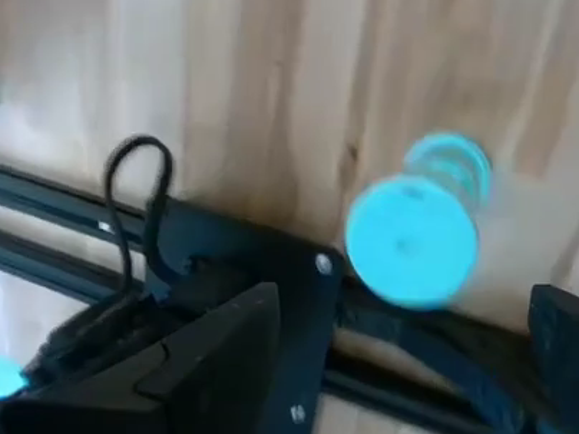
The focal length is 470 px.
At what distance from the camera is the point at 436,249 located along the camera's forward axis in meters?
0.143

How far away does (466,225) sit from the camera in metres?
0.136

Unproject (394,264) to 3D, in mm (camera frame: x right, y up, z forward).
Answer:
(35, -16, 150)

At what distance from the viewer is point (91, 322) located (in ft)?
0.662

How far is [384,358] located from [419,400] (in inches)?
1.23

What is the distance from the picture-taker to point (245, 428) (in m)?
0.086

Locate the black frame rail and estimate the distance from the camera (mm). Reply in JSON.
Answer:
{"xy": [70, 211], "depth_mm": 331}

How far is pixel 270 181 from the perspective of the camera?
277mm

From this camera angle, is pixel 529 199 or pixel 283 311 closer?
pixel 529 199

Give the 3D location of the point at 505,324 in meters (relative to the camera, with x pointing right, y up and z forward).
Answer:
(0.118, -0.059, 0.239)

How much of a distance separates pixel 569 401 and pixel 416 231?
0.237 feet

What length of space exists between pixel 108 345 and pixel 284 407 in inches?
5.68

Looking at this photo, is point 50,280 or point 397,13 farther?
point 50,280

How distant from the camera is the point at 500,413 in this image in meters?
0.192

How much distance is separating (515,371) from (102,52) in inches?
11.54

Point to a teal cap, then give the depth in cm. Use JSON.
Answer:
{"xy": [414, 241], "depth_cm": 14.5}

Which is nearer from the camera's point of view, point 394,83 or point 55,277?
point 394,83

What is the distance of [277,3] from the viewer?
242 millimetres

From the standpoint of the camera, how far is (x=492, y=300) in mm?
239
